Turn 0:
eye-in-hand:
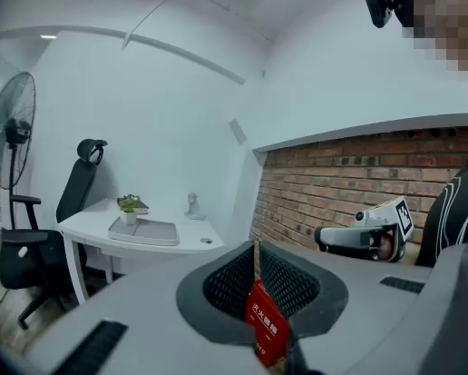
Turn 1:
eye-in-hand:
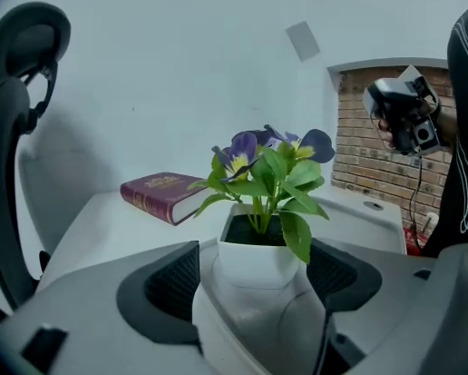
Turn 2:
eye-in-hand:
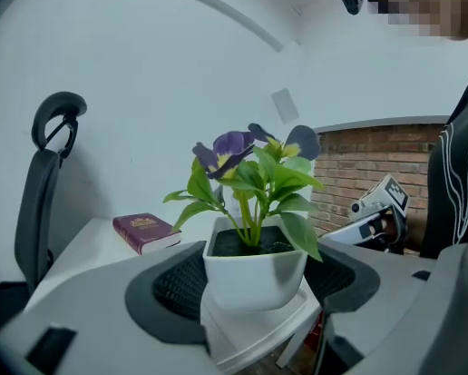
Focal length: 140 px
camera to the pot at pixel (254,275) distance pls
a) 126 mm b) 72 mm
b)
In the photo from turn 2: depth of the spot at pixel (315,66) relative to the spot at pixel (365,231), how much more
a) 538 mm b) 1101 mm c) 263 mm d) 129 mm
a)
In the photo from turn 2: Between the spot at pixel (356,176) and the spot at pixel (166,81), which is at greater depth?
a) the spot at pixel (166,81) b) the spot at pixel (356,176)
b)
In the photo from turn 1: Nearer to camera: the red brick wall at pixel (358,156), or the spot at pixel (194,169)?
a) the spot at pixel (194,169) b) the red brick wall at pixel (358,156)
a)
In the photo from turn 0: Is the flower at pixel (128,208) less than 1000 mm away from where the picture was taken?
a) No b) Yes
b)
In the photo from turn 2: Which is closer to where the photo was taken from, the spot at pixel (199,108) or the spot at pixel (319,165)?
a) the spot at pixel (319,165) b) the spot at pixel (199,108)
b)
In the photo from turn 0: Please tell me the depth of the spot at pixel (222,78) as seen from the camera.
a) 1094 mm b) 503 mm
a)
